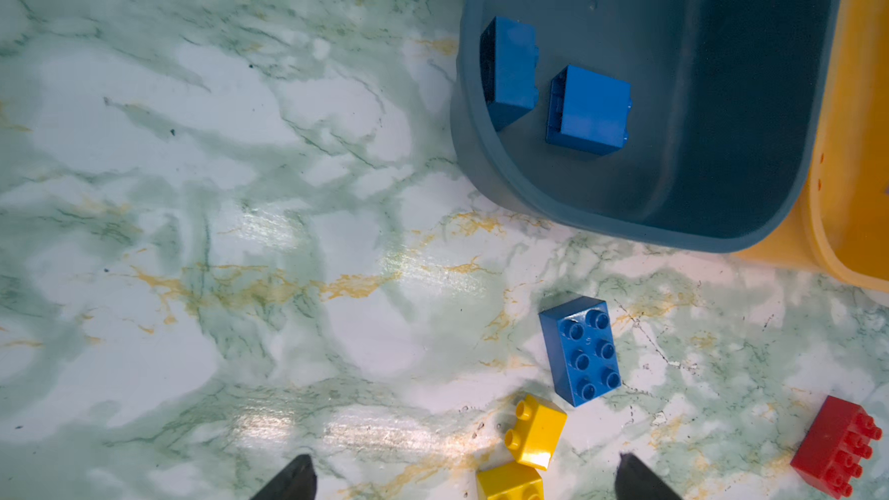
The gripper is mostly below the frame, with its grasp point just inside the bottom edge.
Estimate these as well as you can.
With depth held fixed, what translation aligns the gripper with the small yellow lego at pixel <508, 485>?
A: 1.0 inches left, then 3.3 inches up B: 1.0 inches left, then 3.3 inches down C: 1.0 inches right, then 3.3 inches down D: 1.0 inches right, then 3.3 inches up
C
With depth held fixed, what translation aligns the gripper with the teal container at pixel <721, 65>?
A: 5.9 inches left, then 4.1 inches down B: 5.9 inches right, then 4.1 inches up C: 5.9 inches left, then 4.1 inches up D: 5.9 inches right, then 4.1 inches down
B
With depth held fixed, what translation aligns the gripper with the blue brick at pixel <508, 40>?
A: 0.8 inches left, then 4.3 inches down B: 0.8 inches left, then 4.3 inches up C: 0.8 inches right, then 4.3 inches up D: 0.8 inches right, then 4.3 inches down
C
Tool tip moves 1 inch along its heading. Still short of the blue lego at pixel <578, 334> afterwards?
A: Yes B: No
A
How far is the blue lego at pixel <578, 334> displaced sideways from the gripper fingers?
A: 2.5 inches left B: 2.5 inches right
B
